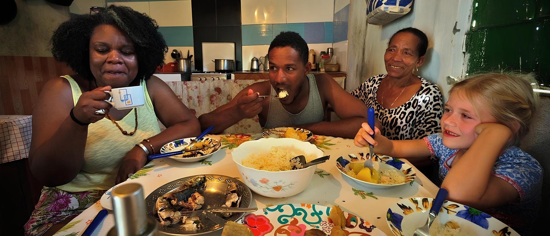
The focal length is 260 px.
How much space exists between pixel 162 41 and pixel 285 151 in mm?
1071

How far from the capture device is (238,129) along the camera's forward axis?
2.77m

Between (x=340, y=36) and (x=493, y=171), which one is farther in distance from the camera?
(x=340, y=36)

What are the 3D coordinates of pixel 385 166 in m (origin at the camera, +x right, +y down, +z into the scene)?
(0.46, 0.20, 1.08)

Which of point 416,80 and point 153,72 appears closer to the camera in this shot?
point 153,72

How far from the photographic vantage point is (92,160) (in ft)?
4.12

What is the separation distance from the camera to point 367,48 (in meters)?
3.19

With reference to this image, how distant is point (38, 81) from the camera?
129 inches

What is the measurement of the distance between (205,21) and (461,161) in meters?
4.88

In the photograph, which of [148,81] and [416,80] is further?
[416,80]

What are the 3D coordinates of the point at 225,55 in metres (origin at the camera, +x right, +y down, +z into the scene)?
(-0.95, -1.21, 4.95)

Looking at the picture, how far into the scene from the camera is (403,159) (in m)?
1.21

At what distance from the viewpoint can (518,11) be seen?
119 centimetres

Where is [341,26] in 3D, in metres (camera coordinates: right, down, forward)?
(1.08, -1.49, 4.21)

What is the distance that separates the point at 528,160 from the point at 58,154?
6.08 feet

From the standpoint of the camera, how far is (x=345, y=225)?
668 millimetres

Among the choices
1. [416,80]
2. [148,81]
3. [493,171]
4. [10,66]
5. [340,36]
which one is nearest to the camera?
[493,171]

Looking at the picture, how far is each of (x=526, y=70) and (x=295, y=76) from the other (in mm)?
1189

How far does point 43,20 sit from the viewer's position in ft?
11.6

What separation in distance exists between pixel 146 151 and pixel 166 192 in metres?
0.51

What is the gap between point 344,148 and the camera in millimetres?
1340

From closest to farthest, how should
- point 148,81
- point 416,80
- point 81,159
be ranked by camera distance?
point 81,159 → point 148,81 → point 416,80

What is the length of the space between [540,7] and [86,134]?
6.51 feet
